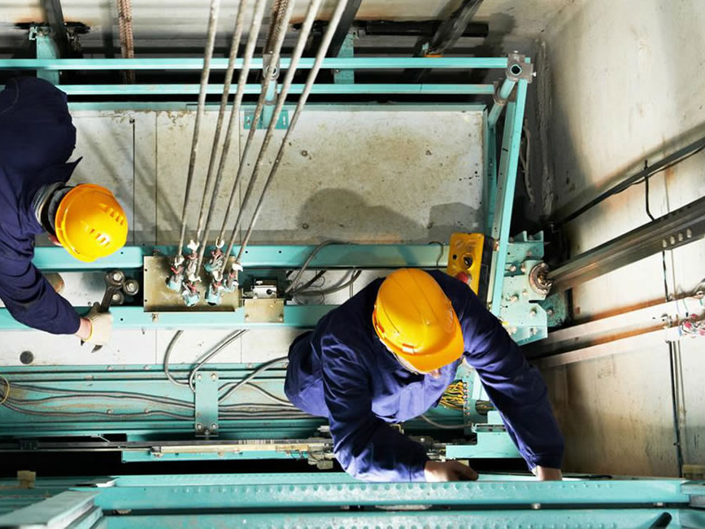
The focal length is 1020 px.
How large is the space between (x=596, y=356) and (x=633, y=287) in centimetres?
40

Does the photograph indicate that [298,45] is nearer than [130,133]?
Yes

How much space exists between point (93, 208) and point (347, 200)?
1.21m

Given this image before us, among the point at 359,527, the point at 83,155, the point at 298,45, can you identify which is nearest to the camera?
the point at 298,45

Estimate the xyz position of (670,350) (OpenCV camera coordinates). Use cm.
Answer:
(104, 28, 342)

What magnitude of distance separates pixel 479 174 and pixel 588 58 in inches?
24.6

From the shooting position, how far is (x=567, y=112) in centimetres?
437

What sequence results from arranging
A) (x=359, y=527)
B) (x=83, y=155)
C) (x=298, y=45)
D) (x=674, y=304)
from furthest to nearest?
(x=83, y=155)
(x=674, y=304)
(x=359, y=527)
(x=298, y=45)

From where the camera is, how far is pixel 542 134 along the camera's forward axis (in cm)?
467

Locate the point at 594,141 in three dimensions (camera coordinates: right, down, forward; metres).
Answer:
(0.94, -0.48, 4.07)

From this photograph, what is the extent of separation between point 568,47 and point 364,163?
3.35ft

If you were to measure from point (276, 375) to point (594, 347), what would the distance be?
4.28ft

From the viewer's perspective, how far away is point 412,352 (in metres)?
2.89

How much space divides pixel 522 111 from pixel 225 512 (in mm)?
1907

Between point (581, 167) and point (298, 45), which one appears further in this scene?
point (581, 167)

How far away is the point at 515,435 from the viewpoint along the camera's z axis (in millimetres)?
3093

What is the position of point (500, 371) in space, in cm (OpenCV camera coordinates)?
(44, 32, 310)

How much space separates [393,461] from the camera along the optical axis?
2.88 m

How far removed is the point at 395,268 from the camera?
4044 millimetres

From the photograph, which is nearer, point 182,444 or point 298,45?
point 298,45

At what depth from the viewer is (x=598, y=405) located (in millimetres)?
4029

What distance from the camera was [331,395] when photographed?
305 centimetres

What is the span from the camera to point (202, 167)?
3910mm
